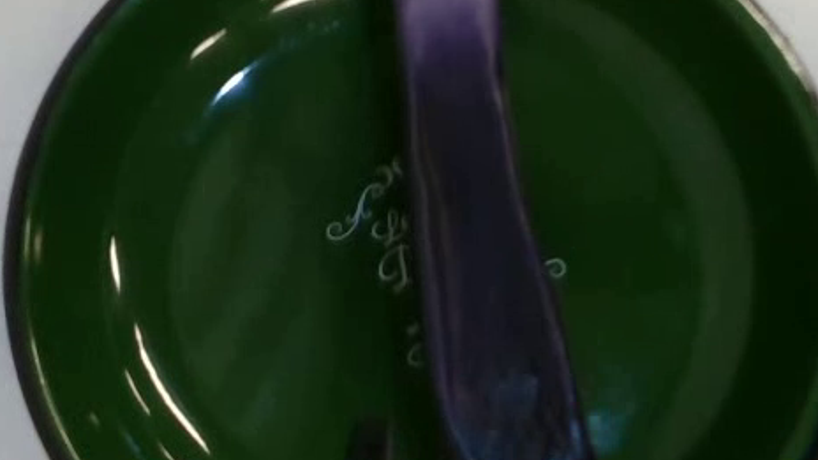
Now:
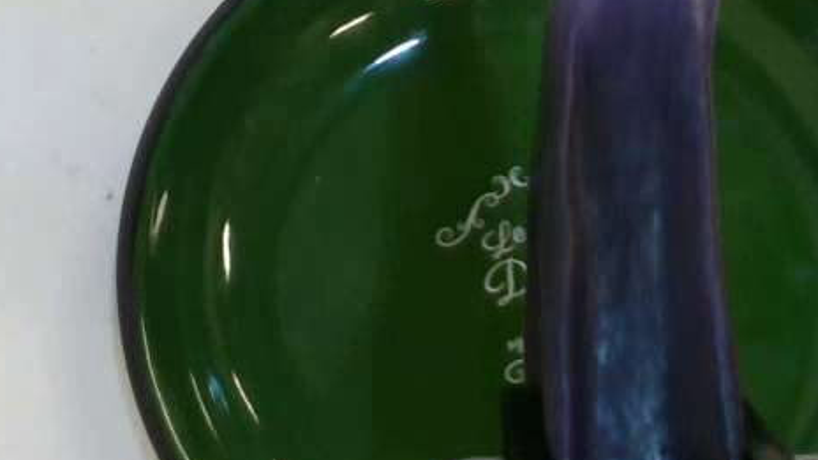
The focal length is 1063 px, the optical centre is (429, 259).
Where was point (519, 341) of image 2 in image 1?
[416, 326]
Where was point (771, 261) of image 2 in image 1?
[650, 221]
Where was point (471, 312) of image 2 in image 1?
[370, 300]
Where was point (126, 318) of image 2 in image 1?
[16, 342]
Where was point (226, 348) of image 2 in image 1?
[122, 357]
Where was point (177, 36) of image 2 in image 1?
[51, 60]
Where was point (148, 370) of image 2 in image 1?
[42, 391]
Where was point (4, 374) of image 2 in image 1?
out of view
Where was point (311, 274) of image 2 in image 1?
[203, 280]
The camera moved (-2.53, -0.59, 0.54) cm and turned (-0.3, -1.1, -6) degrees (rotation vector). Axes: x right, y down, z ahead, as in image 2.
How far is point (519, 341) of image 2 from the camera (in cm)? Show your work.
Match in image 1: (416, 326)
Lens distortion: small
With the camera's turn undone = (416, 326) rotated by (0.3, 1.1, 6) degrees = (430, 320)
Disparity in x = 430 - 519 = -89 px
Pixels from centre = 430 - 429 = 1 px
Depth = (focal length * move right - pixels from centre * move ahead) / disparity = (1063 * (-2.53) - 1 * 0.54) / (-89) = (-2689.39 - 0.54) / (-89) = -2689.93 / (-89) = 30.2 cm
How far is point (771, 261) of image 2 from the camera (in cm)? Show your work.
Match in image 1: (650, 221)
Lens distortion: small
With the camera's turn undone = (650, 221) rotated by (0.3, 1.1, 6) degrees = (674, 240)
Disparity in x = 674 - 771 = -97 px
Pixels from centre = 674 - 429 = 245 px
Depth = (focal length * move right - pixels from centre * move ahead) / disparity = (1063 * (-2.53) - 245 * 0.54) / (-97) = (-2689.39 - 132.3) / (-97) = -2821.69 / (-97) = 29.1 cm
